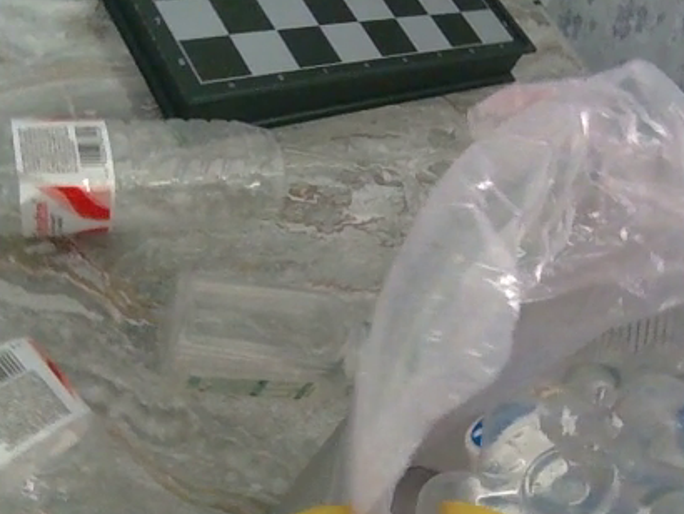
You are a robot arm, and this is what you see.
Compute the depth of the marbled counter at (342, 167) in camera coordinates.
52.0 cm.

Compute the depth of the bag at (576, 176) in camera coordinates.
14.2 cm.

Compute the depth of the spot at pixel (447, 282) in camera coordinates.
10.9 cm.

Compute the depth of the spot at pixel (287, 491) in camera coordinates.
37.2 cm.

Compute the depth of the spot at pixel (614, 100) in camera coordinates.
15.5 cm.

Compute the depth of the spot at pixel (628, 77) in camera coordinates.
16.2 cm.

